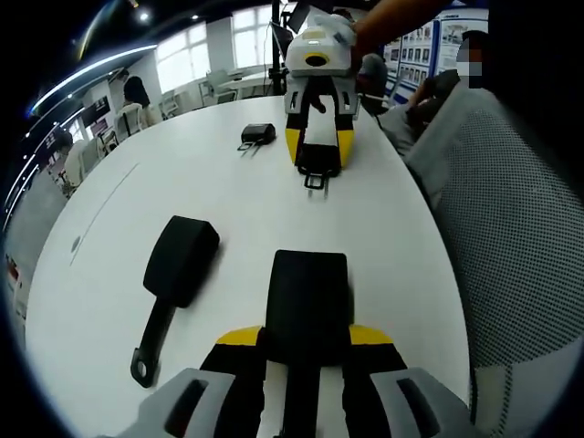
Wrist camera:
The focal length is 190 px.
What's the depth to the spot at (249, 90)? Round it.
Depth: 179 cm.
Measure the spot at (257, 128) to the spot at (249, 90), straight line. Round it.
Roughly 222 cm in a straight line.
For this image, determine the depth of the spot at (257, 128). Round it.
28 cm or so.
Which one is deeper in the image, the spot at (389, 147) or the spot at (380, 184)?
That would be the spot at (389, 147).
